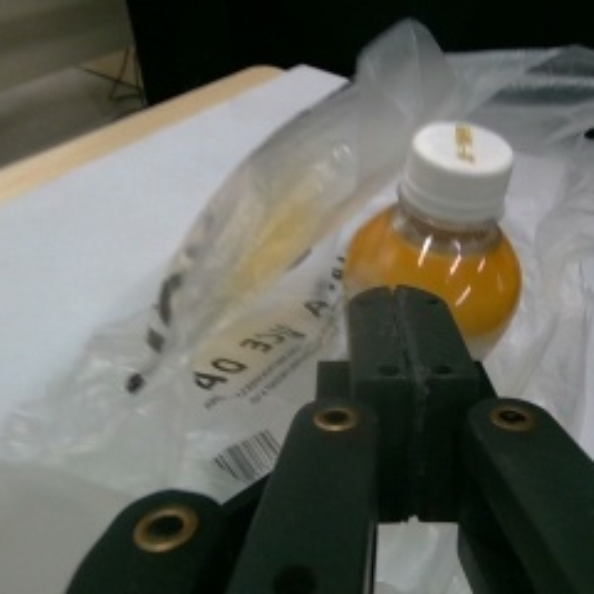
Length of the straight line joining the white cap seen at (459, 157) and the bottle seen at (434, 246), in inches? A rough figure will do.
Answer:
Roughly 1 in.
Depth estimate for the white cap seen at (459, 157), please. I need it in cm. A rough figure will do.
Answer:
Its depth is about 15 cm.
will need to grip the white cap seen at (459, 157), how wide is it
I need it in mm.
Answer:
Roughly 29 mm.
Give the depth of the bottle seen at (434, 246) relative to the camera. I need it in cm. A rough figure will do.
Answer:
Roughly 16 cm from the viewpoint.
